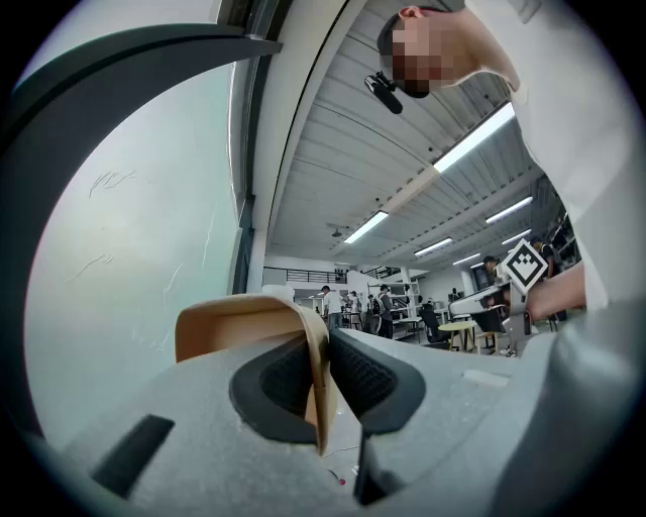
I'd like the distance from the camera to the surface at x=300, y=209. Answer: 265.0 centimeters
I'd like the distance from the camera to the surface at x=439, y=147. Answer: 140.6 centimeters
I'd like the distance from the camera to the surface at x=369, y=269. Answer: 503.2 centimeters
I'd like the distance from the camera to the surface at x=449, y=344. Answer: 117.8 centimeters
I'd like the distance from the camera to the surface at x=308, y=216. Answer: 286.2 centimeters
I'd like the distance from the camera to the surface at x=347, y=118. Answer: 123.8 centimeters
